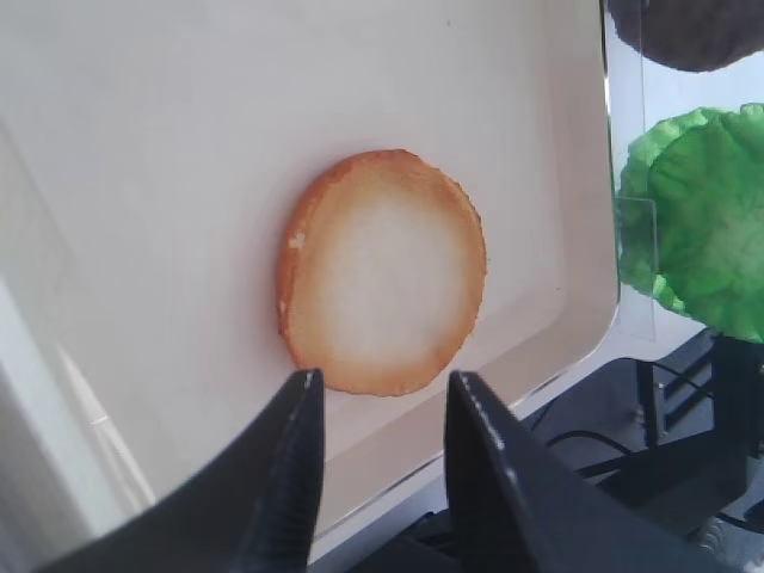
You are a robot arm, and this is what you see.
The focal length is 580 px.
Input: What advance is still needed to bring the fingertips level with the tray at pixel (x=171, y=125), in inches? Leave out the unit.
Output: 3.4
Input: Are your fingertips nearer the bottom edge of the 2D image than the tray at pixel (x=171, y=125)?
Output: yes
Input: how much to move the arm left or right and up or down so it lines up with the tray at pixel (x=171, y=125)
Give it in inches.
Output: 2.6 left, then 1.7 up
